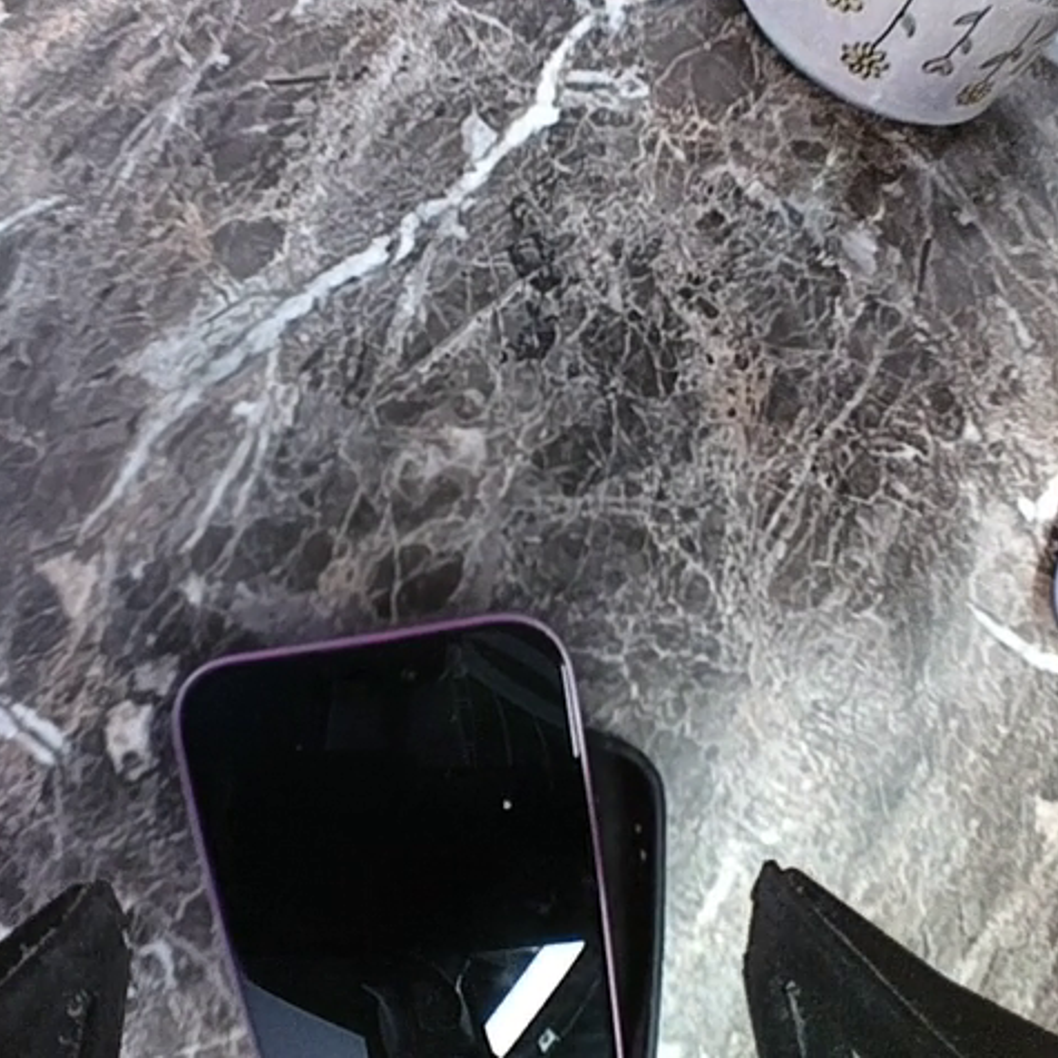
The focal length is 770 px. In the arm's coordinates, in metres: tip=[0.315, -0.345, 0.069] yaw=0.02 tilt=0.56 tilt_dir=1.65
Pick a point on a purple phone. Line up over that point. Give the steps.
Purple phone: at (390, 785)
Going straight down, the gripper lands at: (444, 862)
Error right in the picture ≈ -0.009 m
Error up in the picture ≈ 0.014 m
Picture right, in the arm's axes = (cos(yaw), sin(yaw)) = (cos(0.02), sin(0.02)) = (1.000, 0.020)
Picture up, in the arm's axes = (-sin(yaw), cos(yaw)) = (-0.020, 1.000)
Move = error right × picture right + error up × picture up = -0.009 × (1.000, 0.020) + 0.014 × (-0.020, 1.000) = (-0.009, 0.014) m
New position = tip + move = (0.315, -0.345) + (-0.009, 0.014) = (0.306, -0.331) m
Length of the move = √((-0.009)² + 0.014²) = 0.017 m
Lined up already (within 0.02 m)? 0.017 < 0.02, so yes
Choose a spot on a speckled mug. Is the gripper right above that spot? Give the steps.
Speckled mug: at (907, 54)
Going straight down, the gripper lands at: (444, 862)
Error right in the picture ≈ 0.113 m
Error up in the picture ≈ 0.165 m
Picture right, in the arm's axes = (cos(yaw), sin(yaw)) = (cos(0.02), sin(0.02)) = (1.000, 0.020)
Picture up, in the arm's axes = (-sin(yaw), cos(yaw)) = (-0.020, 1.000)
Move = error right × picture right + error up × picture up = 0.113 × (1.000, 0.020) + 0.165 × (-0.020, 1.000) = (0.110, 0.167) m
New position = tip + move = (0.315, -0.345) + (0.110, 0.167) = (0.425, -0.178) m
Length of the move = √(0.110² + 0.167²) = 0.200 m
Lined up (within 0.02 m)? 0.200 ≥ 0.02, so no
